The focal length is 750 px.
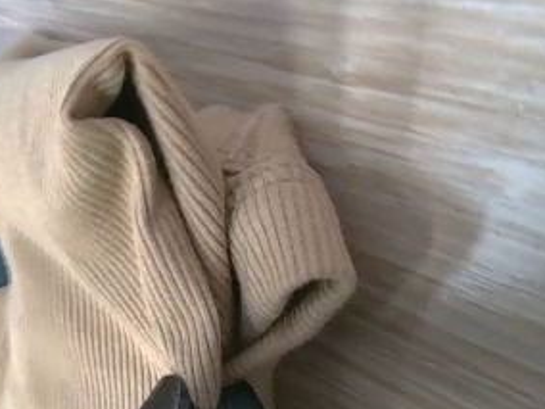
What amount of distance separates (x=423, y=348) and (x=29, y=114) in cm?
8.8

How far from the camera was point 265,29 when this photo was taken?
149 mm

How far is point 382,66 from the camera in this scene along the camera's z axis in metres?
0.130

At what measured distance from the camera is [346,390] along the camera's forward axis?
0.482 ft

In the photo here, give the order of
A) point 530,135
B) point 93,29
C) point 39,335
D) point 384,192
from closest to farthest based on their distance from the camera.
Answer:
point 530,135
point 384,192
point 39,335
point 93,29

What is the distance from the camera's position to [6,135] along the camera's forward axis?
157 mm

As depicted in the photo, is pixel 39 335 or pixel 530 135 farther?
pixel 39 335

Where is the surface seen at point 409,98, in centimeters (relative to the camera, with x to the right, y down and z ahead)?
(2.2, -1.7, 12.7)

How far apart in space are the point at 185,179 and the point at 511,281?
57mm

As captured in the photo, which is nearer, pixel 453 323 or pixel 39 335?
pixel 453 323

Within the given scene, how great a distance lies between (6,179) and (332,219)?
73mm

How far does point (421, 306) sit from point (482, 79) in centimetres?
3.9

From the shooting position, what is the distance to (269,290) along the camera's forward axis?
12.5 centimetres

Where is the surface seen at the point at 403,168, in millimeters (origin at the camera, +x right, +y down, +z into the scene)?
(22, -6, 130)

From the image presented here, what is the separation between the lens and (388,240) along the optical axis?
0.134m

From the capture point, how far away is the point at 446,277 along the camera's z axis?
0.127 m

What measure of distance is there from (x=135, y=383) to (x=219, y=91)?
0.207 ft

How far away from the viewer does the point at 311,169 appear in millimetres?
136

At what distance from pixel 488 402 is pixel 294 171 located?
0.166 ft

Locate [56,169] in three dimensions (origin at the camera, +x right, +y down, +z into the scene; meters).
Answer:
(-0.041, -0.006, 0.141)

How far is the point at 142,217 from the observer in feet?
0.440

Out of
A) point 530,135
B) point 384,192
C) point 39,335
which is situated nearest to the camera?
point 530,135

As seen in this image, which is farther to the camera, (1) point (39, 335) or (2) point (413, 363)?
(1) point (39, 335)
